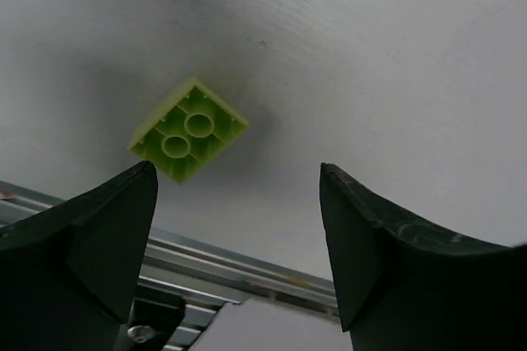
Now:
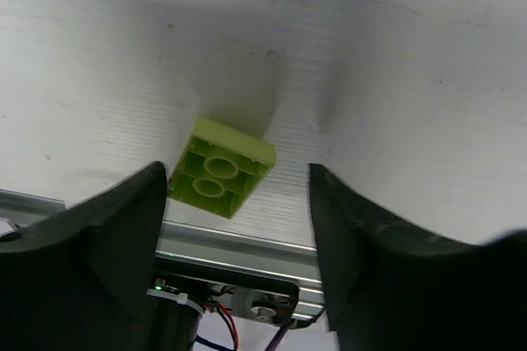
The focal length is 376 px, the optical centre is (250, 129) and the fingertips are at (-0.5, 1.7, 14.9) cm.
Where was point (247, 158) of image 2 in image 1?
[228, 116]
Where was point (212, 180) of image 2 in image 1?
[184, 138]
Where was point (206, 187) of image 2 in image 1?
[170, 147]
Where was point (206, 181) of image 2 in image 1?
[176, 138]
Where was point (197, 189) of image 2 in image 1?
[163, 148]
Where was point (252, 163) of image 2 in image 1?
[228, 122]
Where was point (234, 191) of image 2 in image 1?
[193, 155]
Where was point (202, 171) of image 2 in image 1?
[176, 128]
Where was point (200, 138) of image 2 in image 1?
[200, 89]
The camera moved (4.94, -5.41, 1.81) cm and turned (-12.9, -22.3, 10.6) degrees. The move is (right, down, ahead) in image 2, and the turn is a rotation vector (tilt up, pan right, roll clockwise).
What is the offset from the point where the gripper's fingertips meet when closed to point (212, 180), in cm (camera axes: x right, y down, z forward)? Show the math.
Same point in image 1: (184, 138)
Lens distortion: small
Without the rotation = (184, 138) rotated by (12.9, 22.3, -10.6) degrees = (327, 50)
Shift in y = 50 - 180 = -130 px
Pixels from centre = 50 - 129 = -79 px
Depth = (focal length * move down - pixels from centre * move ahead) / shift = (376 * (-5.41) - (-79) * 1.81) / (-130) = (-2034.16 - (-142.99)) / (-130) = -1891.17 / (-130) = 14.5 cm
Right of the camera = (x - centre x) * depth / focal length = (212 - 250) * 14.5 / 376 = -1.5 cm
Down from the camera = (y - centre y) * depth / focal length = (180 - 129) * 14.5 / 376 = 2.0 cm
Offset = (right, down, depth) - fingertips = (-1.5, 2.0, 14.5) - (-0.5, 1.7, 14.9) = (-1.0, 0.3, -0.4) cm
Between the fingers? yes
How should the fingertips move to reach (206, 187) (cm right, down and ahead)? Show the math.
Same point in image 1: (170, 147)
Lens distortion: small
Without the rotation = (170, 147) rotated by (12.9, 22.3, -10.6) degrees = (315, 62)
Shift in y = 62 - 187 = -125 px
Pixels from centre = 62 - 129 = -67 px
Depth = (focal length * move down - pixels from centre * move ahead) / shift = (376 * (-5.41) - (-67) * 1.81) / (-125) = (-2034.16 - (-121.27)) / (-125) = -1912.89 / (-125) = 15.3 cm
Right of the camera = (x - centre x) * depth / focal length = (206 - 250) * 15.3 / 376 = -1.8 cm
Down from the camera = (y - centre y) * depth / focal length = (187 - 129) * 15.3 / 376 = 2.4 cm
Offset = (right, down, depth) - fingertips = (-1.8, 2.4, 15.3) - (-0.5, 1.7, 14.9) = (-1.3, 0.7, 0.4) cm
Between the fingers? yes
